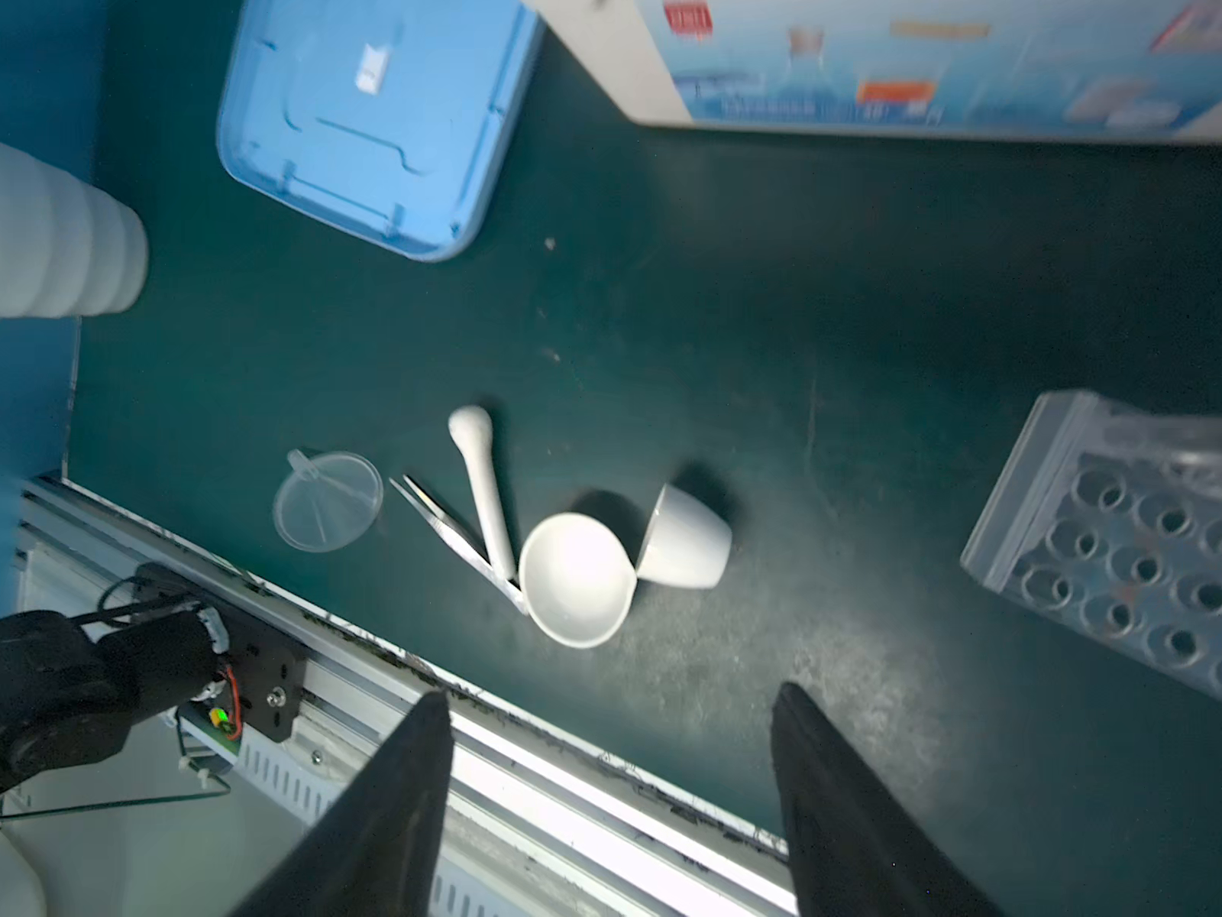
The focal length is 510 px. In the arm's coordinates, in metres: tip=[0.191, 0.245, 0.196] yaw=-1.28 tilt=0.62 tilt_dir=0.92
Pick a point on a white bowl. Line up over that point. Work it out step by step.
White bowl: at (578, 578)
Spot straight below the gripper: (727, 541)
Gap right in the image ~ -0.083 m
Gap up in the image ~ -0.026 m
Image right, in the arm's axes = (cos(yaw), sin(yaw)) = (cos(-1.28), sin(-1.28)) = (0.287, -0.958)
Image up, in the arm's axes = (-sin(yaw), cos(yaw)) = (0.958, 0.287)
Move = gap right * image right + gap up * image up = -0.083 * (0.287, -0.958) + (-0.026) * (0.958, 0.287) = (-0.049, 0.072) m
Target = tip + move = (0.191, 0.245) + (-0.049, 0.072) = (0.142, 0.317) m
Distance to move = sqrt((-0.049)**2 + 0.072**2) = 0.087 m
Lined up to begin with (within 0.02 m)? 0.087 >= 0.02, so no
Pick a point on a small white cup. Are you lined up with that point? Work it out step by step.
Small white cup: at (685, 542)
Spot straight below the gripper: (727, 541)
Gap right in the image ~ -0.018 m
Gap up in the image ~ 0.000 m
Image right, in the arm's axes = (cos(yaw), sin(yaw)) = (cos(-1.28), sin(-1.28)) = (0.287, -0.958)
Image up, in the arm's axes = (-sin(yaw), cos(yaw)) = (0.958, 0.287)
Move = gap right * image right + gap up * image up = -0.018 * (0.287, -0.958) + 0.000 * (0.958, 0.287) = (-0.005, 0.017) m
Target = tip + move = (0.191, 0.245) + (-0.005, 0.017) = (0.186, 0.262) m
Distance to move = sqrt((-0.005)**2 + 0.017**2) = 0.018 m
Lined up (within 0.02 m)? 0.018 < 0.02, so yes
